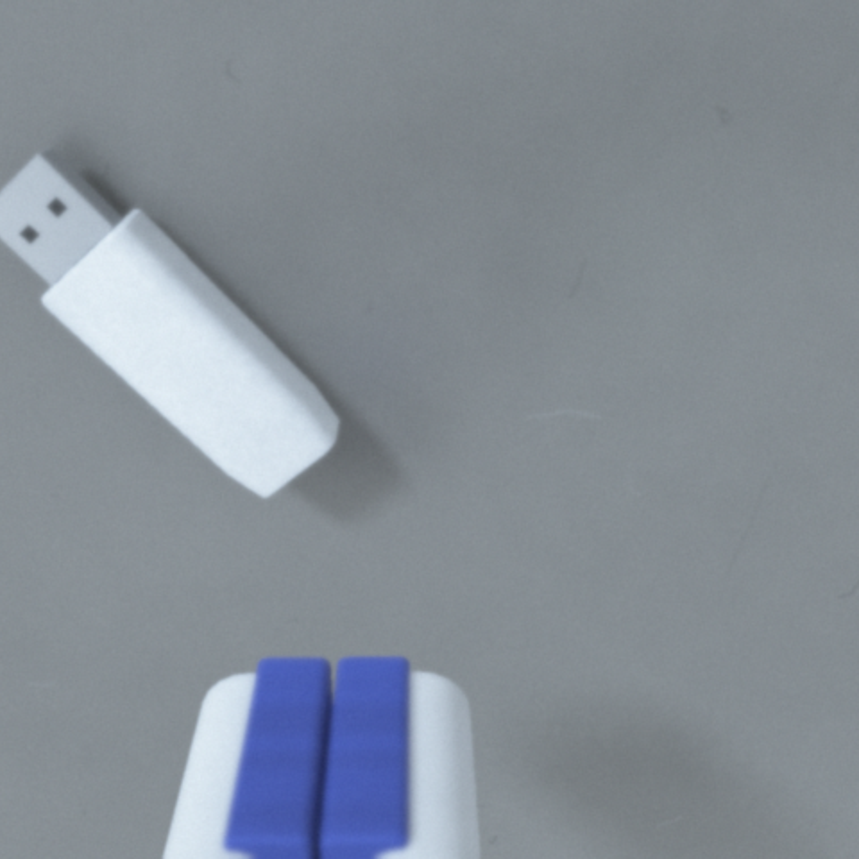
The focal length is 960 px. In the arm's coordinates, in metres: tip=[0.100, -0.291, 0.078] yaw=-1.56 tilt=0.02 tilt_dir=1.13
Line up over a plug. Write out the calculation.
Plug: at (163, 326)
Where the gripper would land: (359, 541)
Gap right in the image: about -0.024 m
Gap up in the image: about 0.040 m
Image right, in the arm's axes = (cos(yaw), sin(yaw)) = (cos(-1.56), sin(-1.56)) = (0.011, -1.000)
Image up, in the arm's axes = (-sin(yaw), cos(yaw)) = (1.000, 0.011)
Move = gap right * image right + gap up * image up = -0.024 * (0.011, -1.000) + 0.040 * (1.000, 0.011) = (0.040, 0.024) m
Target = tip + move = (0.100, -0.291) + (0.040, 0.024) = (0.140, -0.267) m
Length of the move = sqrt(0.040^2 + 0.024^2) = 0.047 m
Lined up before the move (within 0.02 m)? 0.047 >= 0.02, so no
